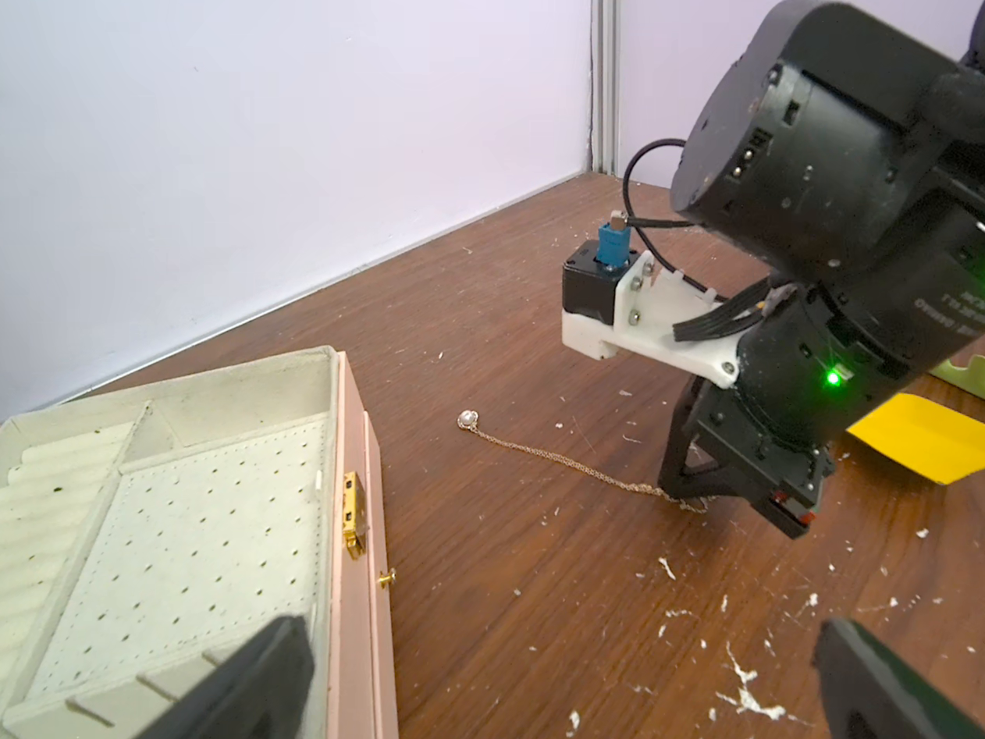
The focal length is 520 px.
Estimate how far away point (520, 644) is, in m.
0.24
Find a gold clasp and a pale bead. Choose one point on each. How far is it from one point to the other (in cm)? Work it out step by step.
Gold clasp: at (352, 510), depth ≈ 22.4 cm
Pale bead: at (471, 422), depth ≈ 35.9 cm
Offset across the image ≈ 3.1 cm
Depth offset = 35.9 − 22.4 = 13.5 cm
Distance = √(offset across the image² + depth offset²) = √(3.1² + 13.5²) = 13.9 cm
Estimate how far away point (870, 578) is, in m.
0.26
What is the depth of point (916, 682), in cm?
7.5
